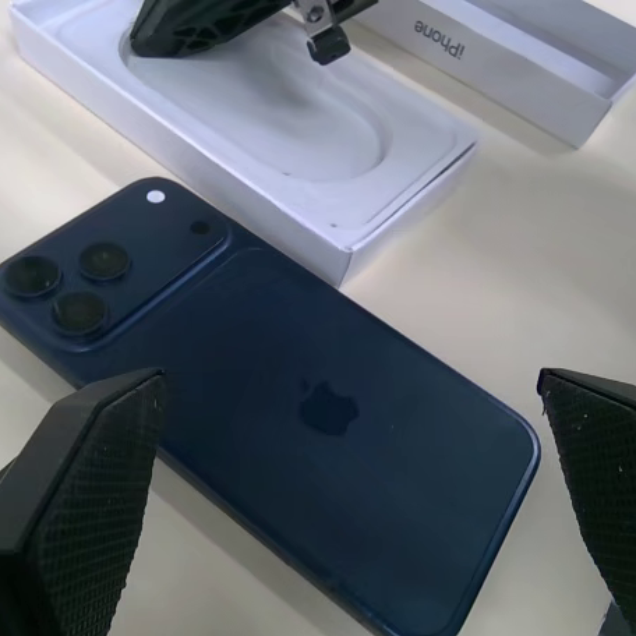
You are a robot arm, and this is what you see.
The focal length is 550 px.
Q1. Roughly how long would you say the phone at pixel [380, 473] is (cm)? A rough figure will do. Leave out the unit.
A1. 16

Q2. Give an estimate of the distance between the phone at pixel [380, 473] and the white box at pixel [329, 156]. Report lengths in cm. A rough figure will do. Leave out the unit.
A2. 13

